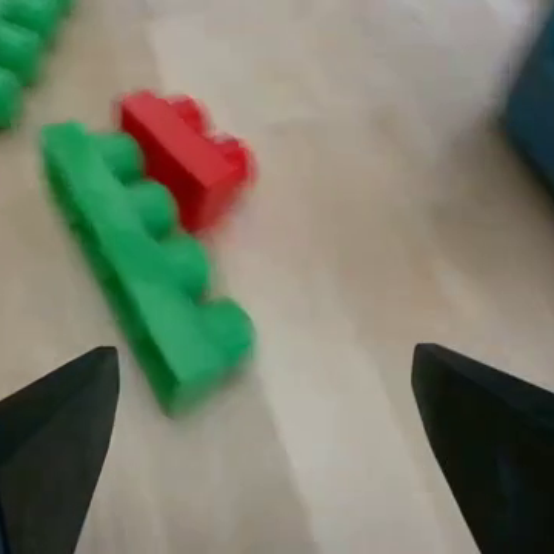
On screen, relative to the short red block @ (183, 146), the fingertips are lower.
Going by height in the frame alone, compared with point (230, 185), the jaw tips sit lower.
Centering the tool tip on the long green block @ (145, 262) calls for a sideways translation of 3.7 centimeters left.
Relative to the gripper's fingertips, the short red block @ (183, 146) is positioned 2.5 centimeters left, 3.4 centimeters up and 12.5 centimeters forward.
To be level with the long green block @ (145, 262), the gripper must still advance 8.1 centimeters.
